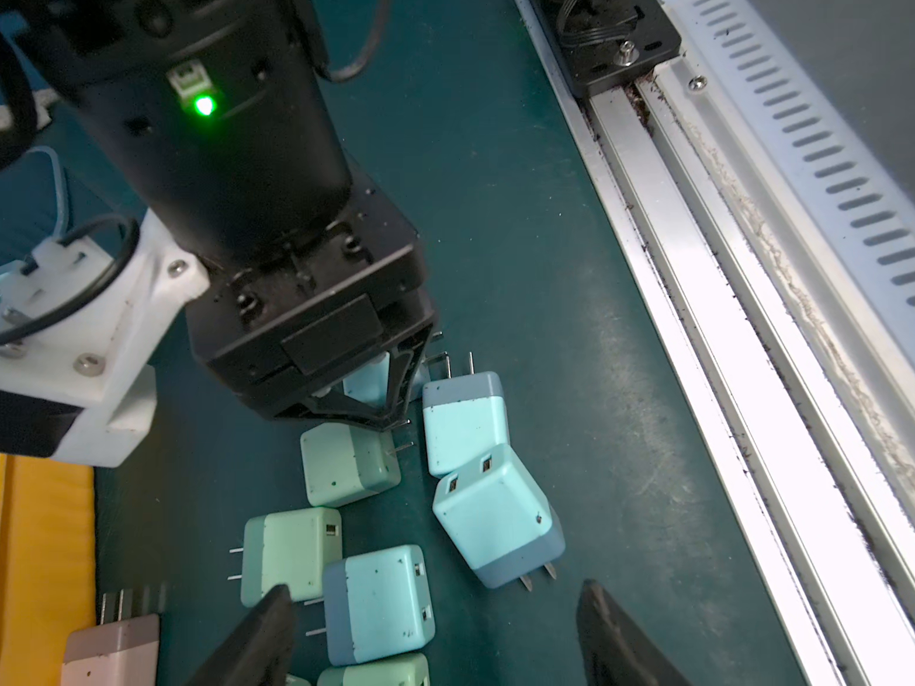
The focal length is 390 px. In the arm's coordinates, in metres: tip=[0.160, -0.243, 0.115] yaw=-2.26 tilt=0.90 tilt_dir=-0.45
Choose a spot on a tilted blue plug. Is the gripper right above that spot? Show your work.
Tilted blue plug: at (494, 512)
Going straight down, the gripper lands at: (489, 558)
Gap right in the image ~ 0.004 m
Gap up in the image ~ 0.015 m
Image right, in the arm's axes = (cos(yaw), sin(yaw)) = (cos(-2.26), sin(-2.26)) = (-0.636, -0.772)
Image up, in the arm's axes = (-sin(yaw), cos(yaw)) = (0.772, -0.636)
Move = gap right * image right + gap up * image up = 0.004 * (-0.636, -0.772) + 0.015 * (0.772, -0.636) = (0.009, -0.013) m
New position = tip + move = (0.160, -0.243) + (0.009, -0.013) = (0.169, -0.256) m
Length of the move = sqrt(0.009**2 + (-0.013)**2) = 0.016 m
Lined up (within 0.02 m)? 0.016 < 0.02, so yes
